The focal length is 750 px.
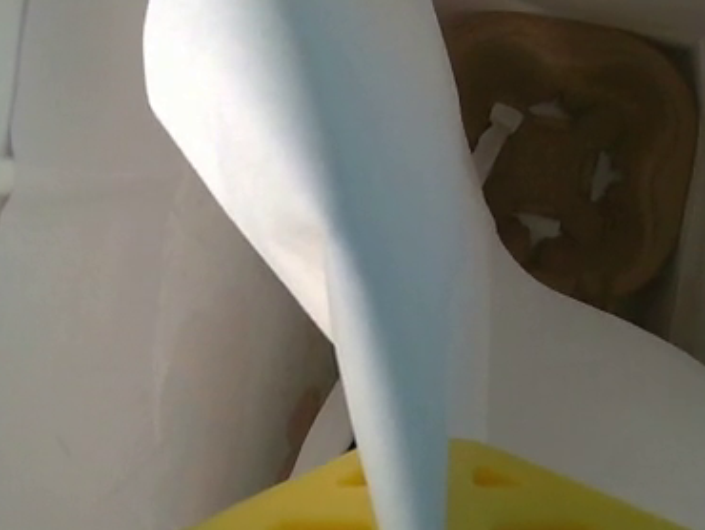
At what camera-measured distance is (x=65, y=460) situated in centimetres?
10.8

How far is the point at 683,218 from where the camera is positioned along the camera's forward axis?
264 millimetres

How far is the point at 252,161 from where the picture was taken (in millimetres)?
69

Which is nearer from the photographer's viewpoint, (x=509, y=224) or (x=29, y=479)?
(x=29, y=479)

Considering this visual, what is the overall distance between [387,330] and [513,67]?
9.61 inches

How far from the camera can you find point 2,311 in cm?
9.0

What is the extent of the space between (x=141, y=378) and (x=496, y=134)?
0.223 meters

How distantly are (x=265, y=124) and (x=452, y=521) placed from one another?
0.039m

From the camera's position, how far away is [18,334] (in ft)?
0.307

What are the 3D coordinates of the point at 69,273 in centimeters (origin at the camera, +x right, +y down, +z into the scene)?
(-3.6, 0.1, 10.0)

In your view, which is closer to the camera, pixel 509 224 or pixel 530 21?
pixel 530 21

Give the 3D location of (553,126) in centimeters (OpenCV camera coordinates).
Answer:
(8.5, -5.9, 30.8)

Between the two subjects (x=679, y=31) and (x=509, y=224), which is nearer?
(x=679, y=31)

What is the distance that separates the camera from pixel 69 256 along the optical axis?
0.099m

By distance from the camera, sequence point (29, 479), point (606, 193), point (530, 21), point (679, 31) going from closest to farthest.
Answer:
point (29, 479), point (679, 31), point (530, 21), point (606, 193)

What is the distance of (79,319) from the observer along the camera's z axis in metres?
0.104

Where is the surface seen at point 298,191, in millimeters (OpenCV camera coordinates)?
(-5, -7, 66)

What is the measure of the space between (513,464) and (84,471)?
0.064 metres

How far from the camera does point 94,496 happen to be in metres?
0.116

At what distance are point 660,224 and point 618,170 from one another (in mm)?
35

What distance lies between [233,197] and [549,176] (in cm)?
25.6

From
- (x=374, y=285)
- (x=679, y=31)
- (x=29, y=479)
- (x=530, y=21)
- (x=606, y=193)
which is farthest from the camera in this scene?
(x=606, y=193)

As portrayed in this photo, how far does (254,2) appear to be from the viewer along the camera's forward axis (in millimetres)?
70
